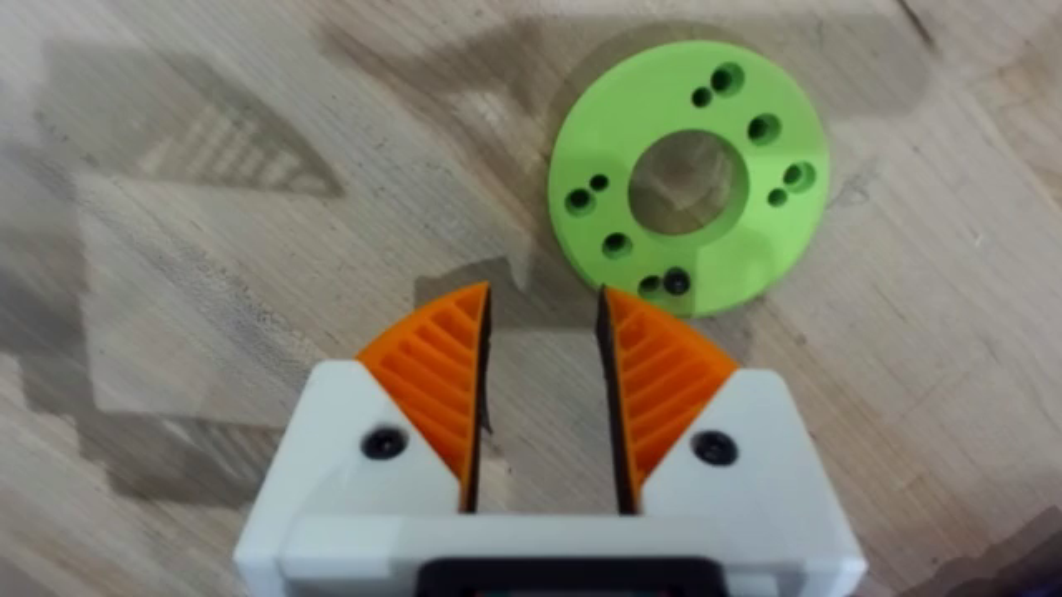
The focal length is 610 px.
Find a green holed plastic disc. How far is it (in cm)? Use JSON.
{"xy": [691, 85], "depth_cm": 18.2}
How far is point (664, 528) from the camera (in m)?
0.10
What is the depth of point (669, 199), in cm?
21.3
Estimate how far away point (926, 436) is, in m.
0.24
